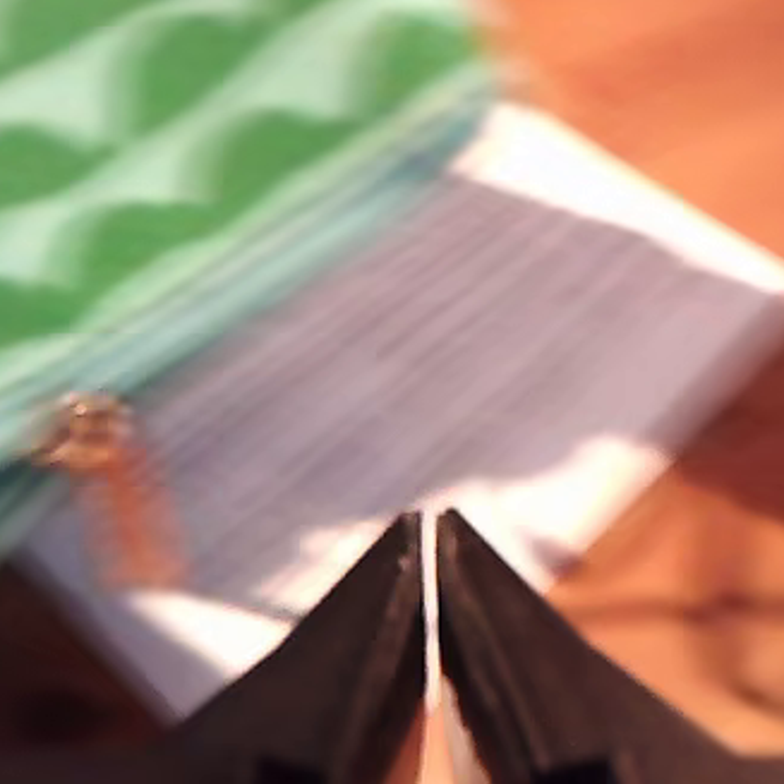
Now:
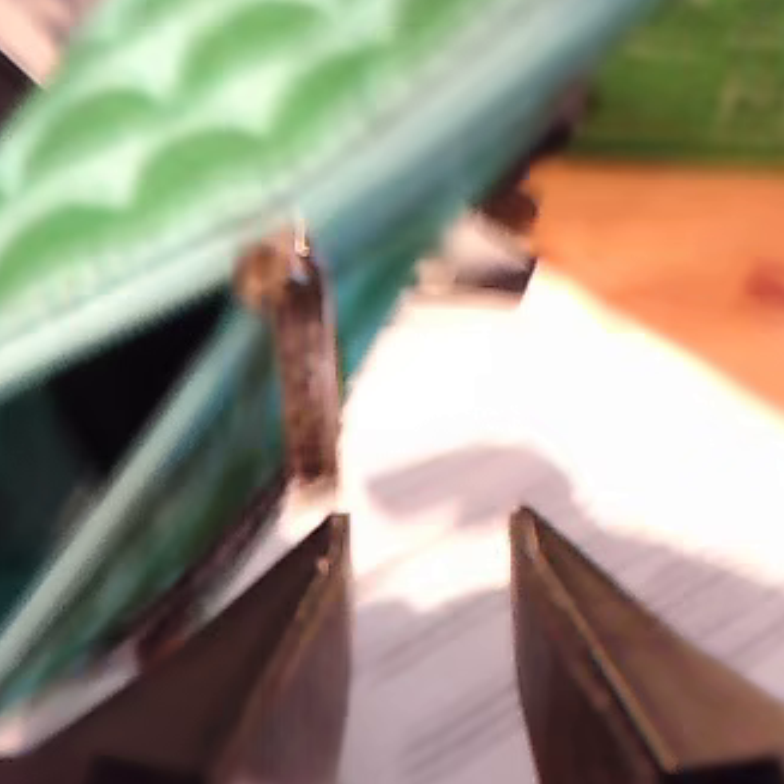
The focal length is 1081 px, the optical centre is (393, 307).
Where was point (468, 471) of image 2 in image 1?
hidden
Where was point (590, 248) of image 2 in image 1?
out of view
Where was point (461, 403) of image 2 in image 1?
hidden
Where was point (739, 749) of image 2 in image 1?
on the gripper
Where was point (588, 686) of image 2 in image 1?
on the gripper
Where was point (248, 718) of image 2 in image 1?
on the gripper
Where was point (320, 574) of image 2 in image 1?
on the gripper
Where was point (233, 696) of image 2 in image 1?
on the gripper
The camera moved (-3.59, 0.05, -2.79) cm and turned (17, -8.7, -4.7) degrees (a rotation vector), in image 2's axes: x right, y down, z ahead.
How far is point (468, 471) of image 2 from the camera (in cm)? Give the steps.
In image 1: hidden, so can't triangulate
Estimated depth: about 34.4 cm
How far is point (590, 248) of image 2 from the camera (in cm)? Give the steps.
In image 1: out of view, so can't triangulate
Estimated depth: about 48.1 cm
